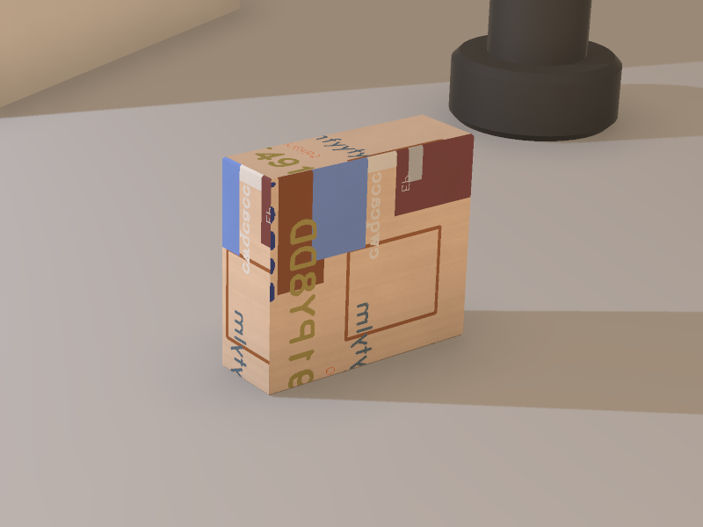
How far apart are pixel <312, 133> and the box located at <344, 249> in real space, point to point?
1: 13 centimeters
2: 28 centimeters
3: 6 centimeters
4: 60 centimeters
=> 2: 28 centimeters
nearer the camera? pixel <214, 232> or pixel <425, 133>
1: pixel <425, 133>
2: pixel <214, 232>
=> 1: pixel <425, 133>
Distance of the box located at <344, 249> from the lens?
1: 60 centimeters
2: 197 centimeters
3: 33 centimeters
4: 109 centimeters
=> 1: 60 centimeters
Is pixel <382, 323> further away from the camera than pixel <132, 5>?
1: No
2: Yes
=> 1: No
